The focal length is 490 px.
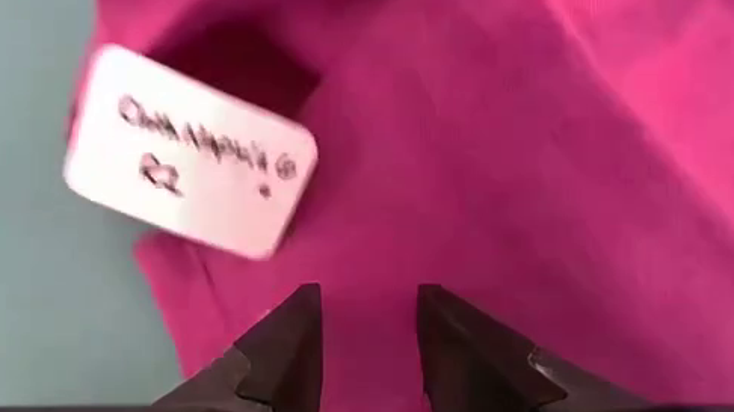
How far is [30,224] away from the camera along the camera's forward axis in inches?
4.49

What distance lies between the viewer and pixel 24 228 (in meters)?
0.114

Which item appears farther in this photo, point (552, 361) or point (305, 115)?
point (305, 115)

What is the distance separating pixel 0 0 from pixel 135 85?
0.250 feet

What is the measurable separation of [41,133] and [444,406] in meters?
0.119

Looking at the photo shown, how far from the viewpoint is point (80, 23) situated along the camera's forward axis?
133mm

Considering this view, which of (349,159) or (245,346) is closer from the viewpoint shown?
(245,346)

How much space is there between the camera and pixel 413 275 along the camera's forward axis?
12.0 centimetres

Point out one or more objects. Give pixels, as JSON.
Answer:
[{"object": "white tag", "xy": [189, 171]}]

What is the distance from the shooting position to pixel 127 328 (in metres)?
0.112

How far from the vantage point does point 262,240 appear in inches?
4.46

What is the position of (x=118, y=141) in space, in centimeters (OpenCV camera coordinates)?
(-5.0, -1.3, 9.5)

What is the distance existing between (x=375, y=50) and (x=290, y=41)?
21 mm

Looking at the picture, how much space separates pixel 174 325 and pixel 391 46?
0.085 m

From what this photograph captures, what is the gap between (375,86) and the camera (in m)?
0.117

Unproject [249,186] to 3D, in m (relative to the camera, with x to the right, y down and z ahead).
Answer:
(-0.026, -0.004, 0.108)

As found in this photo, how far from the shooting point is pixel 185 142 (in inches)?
3.92
